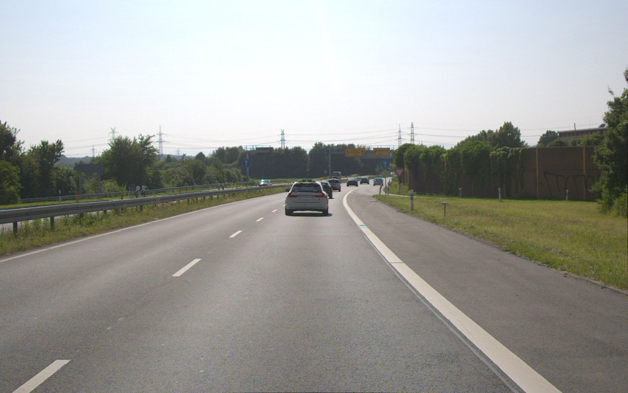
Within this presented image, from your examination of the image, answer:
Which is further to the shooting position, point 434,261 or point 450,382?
point 434,261

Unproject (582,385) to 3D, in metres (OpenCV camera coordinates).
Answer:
(2.09, 1.48, 8.67)

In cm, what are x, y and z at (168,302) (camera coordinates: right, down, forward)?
(-183, 139, 1429)

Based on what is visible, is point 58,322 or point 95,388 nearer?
point 95,388

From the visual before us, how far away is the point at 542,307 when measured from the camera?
46.1ft

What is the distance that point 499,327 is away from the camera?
39.2 ft

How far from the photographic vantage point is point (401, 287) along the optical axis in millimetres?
16437

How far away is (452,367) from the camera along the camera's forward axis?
9286 millimetres

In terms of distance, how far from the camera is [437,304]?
14136 mm

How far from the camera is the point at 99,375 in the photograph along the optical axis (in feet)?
29.1

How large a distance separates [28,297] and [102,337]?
399 centimetres

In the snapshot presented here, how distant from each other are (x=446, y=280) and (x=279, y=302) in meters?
4.08

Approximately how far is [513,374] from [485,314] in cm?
415

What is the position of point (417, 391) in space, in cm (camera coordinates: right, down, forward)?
(79, 147, 837)

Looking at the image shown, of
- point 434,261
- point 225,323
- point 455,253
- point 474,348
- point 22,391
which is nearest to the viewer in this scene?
point 22,391

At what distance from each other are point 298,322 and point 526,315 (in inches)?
110

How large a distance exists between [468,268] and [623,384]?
11348 mm

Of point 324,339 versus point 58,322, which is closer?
point 324,339

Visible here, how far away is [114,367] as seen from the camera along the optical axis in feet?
30.4

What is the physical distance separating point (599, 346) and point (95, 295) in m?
7.21

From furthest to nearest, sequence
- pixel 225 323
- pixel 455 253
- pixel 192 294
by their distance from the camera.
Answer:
pixel 455 253
pixel 192 294
pixel 225 323

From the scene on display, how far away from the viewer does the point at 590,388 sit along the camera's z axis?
27.7 feet

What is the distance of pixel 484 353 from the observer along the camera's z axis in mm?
10106
